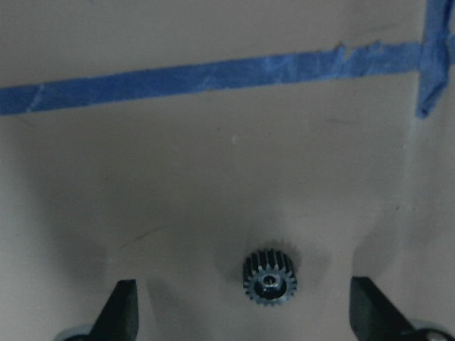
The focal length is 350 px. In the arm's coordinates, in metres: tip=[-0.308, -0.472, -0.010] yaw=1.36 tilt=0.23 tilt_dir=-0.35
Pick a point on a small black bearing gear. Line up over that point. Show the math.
Small black bearing gear: at (268, 272)
Where the gripper would land: (241, 286)
Error right in the picture ≈ 0.011 m
Error up in the picture ≈ 0.018 m
Picture right, in the arm's axes = (cos(yaw), sin(yaw)) = (cos(1.36), sin(1.36)) = (0.209, 0.978)
Picture up, in the arm's axes = (-sin(yaw), cos(yaw)) = (-0.978, 0.209)
Move = error right × picture right + error up × picture up = 0.011 × (0.209, 0.978) + 0.018 × (-0.978, 0.209) = (-0.015, 0.015) m
Goal = tip + move = (-0.308, -0.472) + (-0.015, 0.015) = (-0.323, -0.457) m
Length of the move = √((-0.015)² + 0.015²) = 0.021 m
Lined up already (within 0.02 m)? 0.021 ≥ 0.02, so no
